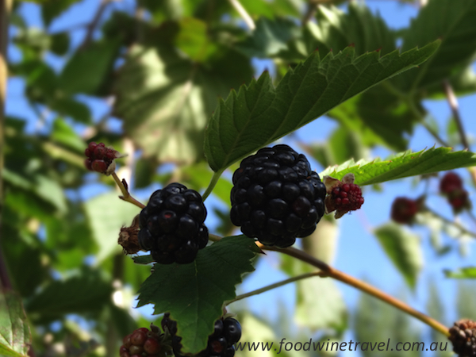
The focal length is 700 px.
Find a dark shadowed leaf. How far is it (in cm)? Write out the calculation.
Position in the image: (199, 288)
Endpoints: (170, 315), (250, 239)
Apparent size = sqrt((250 - 170)^2 + (315 - 239)^2) = 110 px
True size: about 2.3 cm
Depth = focal length * true size / apparent size = 700 * 2.3 / 110 = 14.6 cm
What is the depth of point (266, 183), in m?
0.151
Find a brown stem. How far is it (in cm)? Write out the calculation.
Position in the image: (360, 285)
Endpoints: (257, 243), (449, 333)
Apparent size = sqrt((449 - 257)^2 + (333 - 243)^2) = 212 px
True size: about 5.3 cm
Depth = focal length * true size / apparent size = 700 * 5.3 / 212 = 17.5 cm
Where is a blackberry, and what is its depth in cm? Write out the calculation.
Position in the image: (277, 197)
Endpoints: (271, 147), (282, 247)
Apparent size = sqrt((282 - 271)^2 + (247 - 147)^2) = 101 px
True size: about 2.2 cm
Depth = focal length * true size / apparent size = 700 * 2.2 / 101 = 15.2 cm
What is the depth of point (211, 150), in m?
0.155
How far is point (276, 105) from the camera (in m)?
0.151
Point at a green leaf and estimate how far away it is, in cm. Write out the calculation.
Position in the image: (297, 99)
Endpoints: (205, 142), (436, 42)
Apparent size = sqrt((436 - 205)^2 + (142 - 42)^2) = 252 px
True size: about 5.5 cm
Depth = focal length * true size / apparent size = 700 * 5.5 / 252 = 15.3 cm
